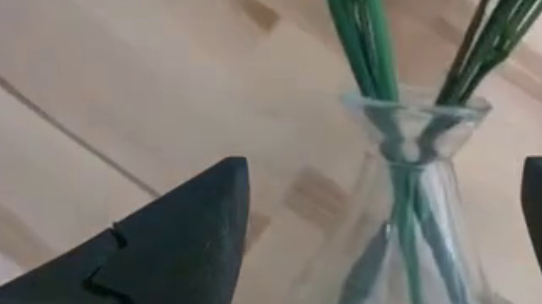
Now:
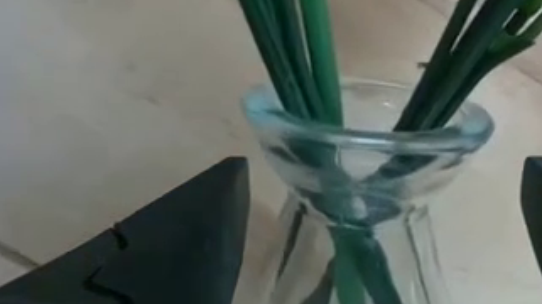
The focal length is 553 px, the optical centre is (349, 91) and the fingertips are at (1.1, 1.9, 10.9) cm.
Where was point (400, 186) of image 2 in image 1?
[437, 139]
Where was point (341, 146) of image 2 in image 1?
[399, 112]
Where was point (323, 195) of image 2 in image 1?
[386, 143]
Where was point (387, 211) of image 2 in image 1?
[428, 155]
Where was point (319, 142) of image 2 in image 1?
[385, 110]
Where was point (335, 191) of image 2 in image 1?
[394, 142]
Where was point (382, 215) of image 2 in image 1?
[425, 158]
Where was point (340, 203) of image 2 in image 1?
[397, 150]
